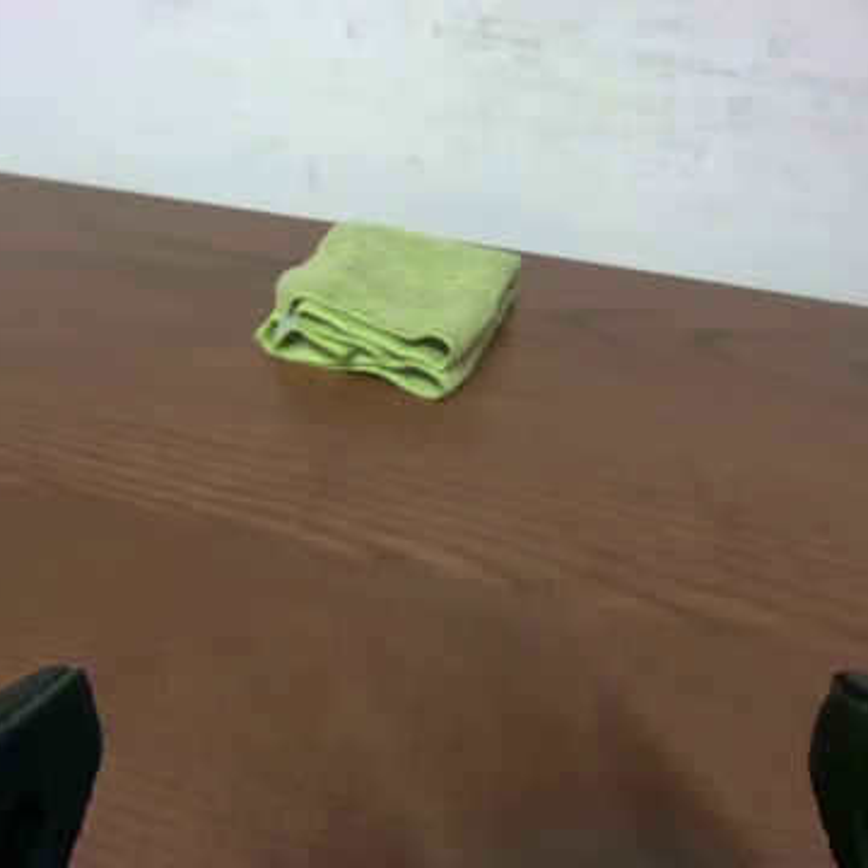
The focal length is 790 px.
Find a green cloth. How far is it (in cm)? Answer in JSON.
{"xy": [399, 297], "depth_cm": 46.8}
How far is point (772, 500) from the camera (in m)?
0.387
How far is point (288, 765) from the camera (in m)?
0.258
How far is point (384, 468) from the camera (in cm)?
38.7
